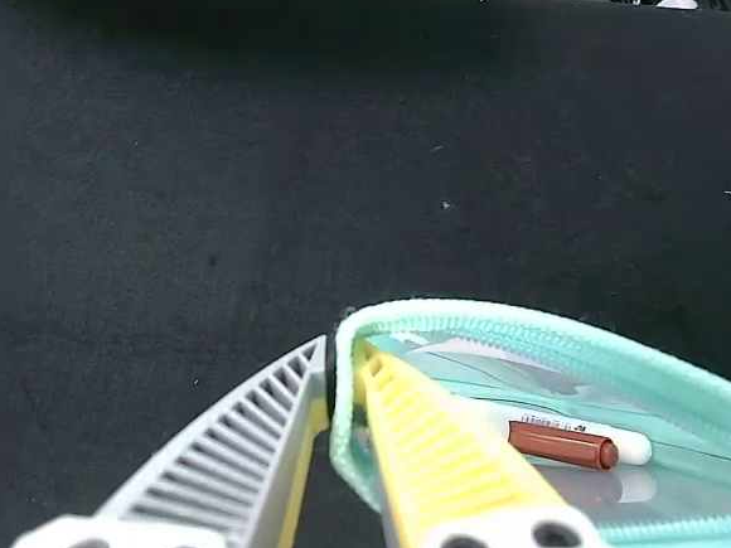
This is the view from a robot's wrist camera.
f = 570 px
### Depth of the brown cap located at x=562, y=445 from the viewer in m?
0.228

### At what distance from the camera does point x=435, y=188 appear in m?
0.303

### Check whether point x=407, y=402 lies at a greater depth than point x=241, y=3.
nope

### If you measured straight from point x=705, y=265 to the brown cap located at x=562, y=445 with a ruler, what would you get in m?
0.135

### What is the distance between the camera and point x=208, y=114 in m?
0.311

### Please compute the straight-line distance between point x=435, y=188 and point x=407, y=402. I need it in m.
0.203

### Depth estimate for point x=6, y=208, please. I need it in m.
0.298

